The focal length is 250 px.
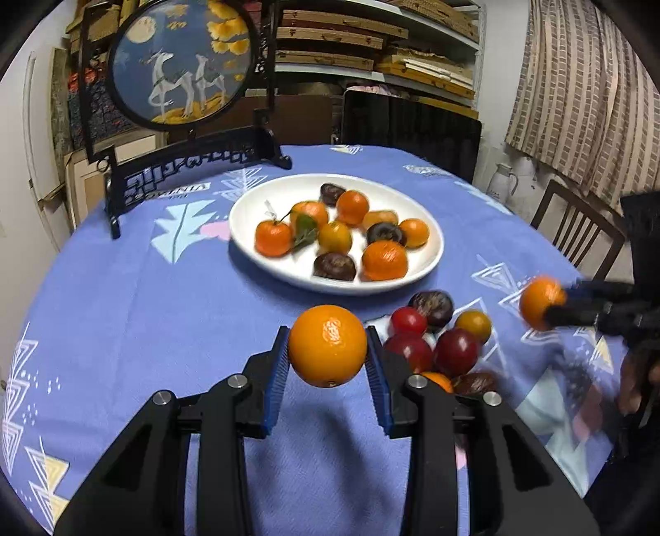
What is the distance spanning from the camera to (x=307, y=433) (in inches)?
5.56

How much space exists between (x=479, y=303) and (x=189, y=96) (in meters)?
0.555

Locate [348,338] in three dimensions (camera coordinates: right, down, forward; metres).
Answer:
(0.009, 0.027, 0.099)

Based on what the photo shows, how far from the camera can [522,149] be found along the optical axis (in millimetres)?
1050

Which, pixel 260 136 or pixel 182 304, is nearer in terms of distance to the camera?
pixel 182 304

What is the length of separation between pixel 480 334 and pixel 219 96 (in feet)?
1.810

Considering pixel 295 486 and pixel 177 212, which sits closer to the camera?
pixel 295 486

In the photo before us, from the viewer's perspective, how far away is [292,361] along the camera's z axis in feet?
0.351

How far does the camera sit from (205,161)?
0.439m

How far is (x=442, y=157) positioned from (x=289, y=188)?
4.480 feet

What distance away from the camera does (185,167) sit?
1.335 feet

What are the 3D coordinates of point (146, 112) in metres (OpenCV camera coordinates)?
(-0.305, -0.271, 0.284)

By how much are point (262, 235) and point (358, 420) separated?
19.0 cm

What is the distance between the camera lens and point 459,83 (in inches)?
43.49

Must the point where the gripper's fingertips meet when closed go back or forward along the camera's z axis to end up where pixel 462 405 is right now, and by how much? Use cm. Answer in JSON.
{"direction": "back", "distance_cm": 6.3}

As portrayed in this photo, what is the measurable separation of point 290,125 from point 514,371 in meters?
1.279

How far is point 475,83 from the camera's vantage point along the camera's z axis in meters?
1.181

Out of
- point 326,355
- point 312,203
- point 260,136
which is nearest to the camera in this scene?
point 326,355

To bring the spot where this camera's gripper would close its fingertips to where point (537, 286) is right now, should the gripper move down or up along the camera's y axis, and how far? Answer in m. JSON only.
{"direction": "up", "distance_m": 0.024}

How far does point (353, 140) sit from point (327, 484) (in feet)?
4.328

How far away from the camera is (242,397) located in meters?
0.071

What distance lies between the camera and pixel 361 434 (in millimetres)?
142

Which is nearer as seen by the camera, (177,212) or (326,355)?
(326,355)

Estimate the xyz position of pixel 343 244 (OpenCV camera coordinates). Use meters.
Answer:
(0.017, -0.027, 0.253)

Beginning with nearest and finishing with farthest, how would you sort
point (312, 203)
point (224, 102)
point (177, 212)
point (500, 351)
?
point (500, 351) → point (312, 203) → point (177, 212) → point (224, 102)

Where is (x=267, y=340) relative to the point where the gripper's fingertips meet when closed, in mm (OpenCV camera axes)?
(-47, 21, 66)

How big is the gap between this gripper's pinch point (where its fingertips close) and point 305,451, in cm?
8.0
